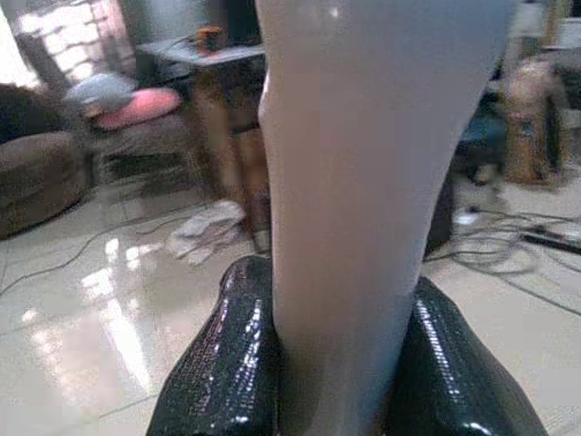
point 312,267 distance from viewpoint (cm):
6.0
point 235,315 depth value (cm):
6.4
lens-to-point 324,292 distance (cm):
6.1
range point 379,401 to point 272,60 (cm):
5.3
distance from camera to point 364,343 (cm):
6.4
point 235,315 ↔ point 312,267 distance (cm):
1.3
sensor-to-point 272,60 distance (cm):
6.2
